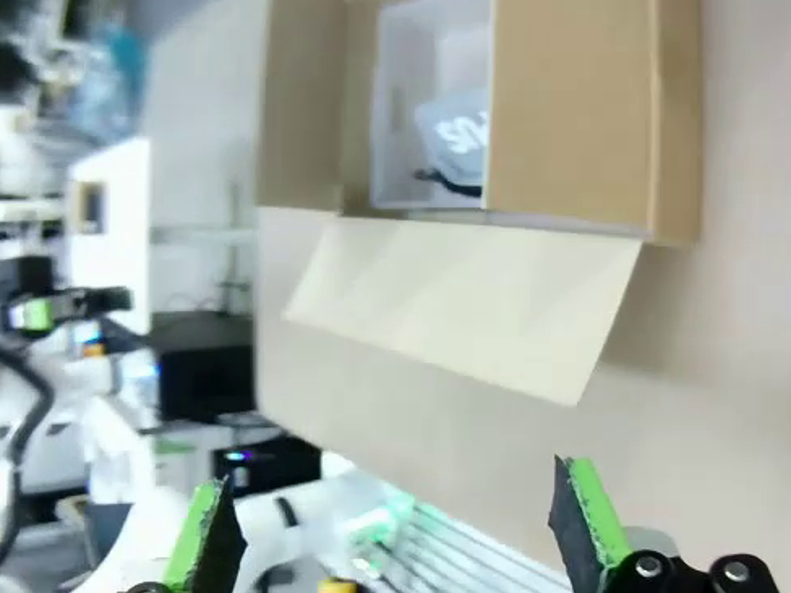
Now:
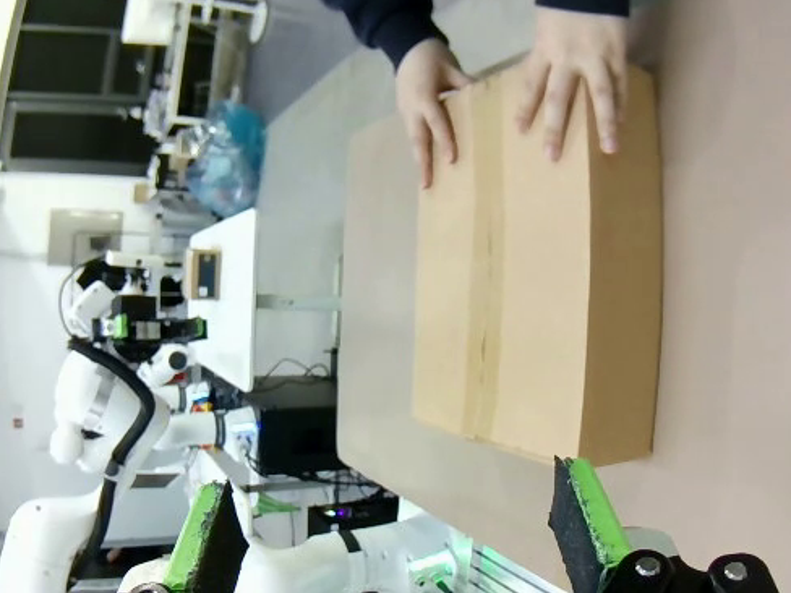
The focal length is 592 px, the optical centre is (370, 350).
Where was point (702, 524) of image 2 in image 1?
[693, 503]
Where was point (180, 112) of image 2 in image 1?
[62, 37]
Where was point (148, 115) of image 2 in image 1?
[26, 41]
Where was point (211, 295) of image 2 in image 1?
[99, 230]
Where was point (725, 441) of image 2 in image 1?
[722, 424]
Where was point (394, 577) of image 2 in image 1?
[329, 538]
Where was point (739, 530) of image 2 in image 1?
[734, 512]
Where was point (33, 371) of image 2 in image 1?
out of view
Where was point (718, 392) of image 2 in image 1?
[717, 374]
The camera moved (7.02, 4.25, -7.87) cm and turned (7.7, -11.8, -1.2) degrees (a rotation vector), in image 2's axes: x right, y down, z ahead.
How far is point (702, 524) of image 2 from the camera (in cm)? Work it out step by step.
Match in image 1: (693, 503)
Lens distortion: too large to triangulate
Depth ≈ 42.9 cm
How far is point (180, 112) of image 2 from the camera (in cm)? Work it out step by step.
Match in image 1: (62, 37)
Lens distortion: too large to triangulate
Depth ≈ 456.0 cm
